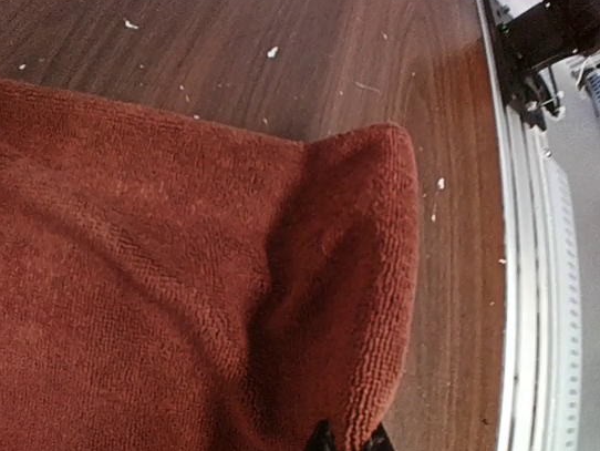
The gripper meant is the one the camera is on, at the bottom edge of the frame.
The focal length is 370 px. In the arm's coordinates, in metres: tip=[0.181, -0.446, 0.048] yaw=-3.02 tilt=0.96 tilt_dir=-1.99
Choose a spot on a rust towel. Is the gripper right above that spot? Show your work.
Rust towel: pixel (198, 283)
Spot straight below the gripper: (284, 421)
Offset right in the picture ≈ -0.038 m
Offset up in the picture ≈ 0.042 m
Picture right, in the arm's axes = (cos(yaw), sin(yaw)) = (cos(-3.02), sin(-3.02)) = (-0.993, -0.121)
Picture up, in the arm's axes = (-sin(yaw), cos(yaw)) = (0.121, -0.993)
Move = offset right × picture right + offset up × picture up = -0.038 × (-0.993, -0.121) + 0.042 × (0.121, -0.993) = (0.043, -0.037) m
New position = tip + move = (0.181, -0.446) + (0.043, -0.037) = (0.224, -0.483) m
Distance to move = √(0.043² + (-0.037)²) = 0.057 m
Lined up (within 0.02 m)? 0.057 ≥ 0.02, so no
